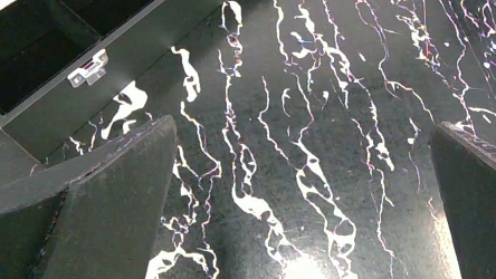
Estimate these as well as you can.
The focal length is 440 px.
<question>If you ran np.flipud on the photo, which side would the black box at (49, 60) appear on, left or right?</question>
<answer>Left.</answer>
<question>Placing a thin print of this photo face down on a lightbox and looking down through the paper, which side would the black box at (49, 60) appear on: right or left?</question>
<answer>Right.</answer>
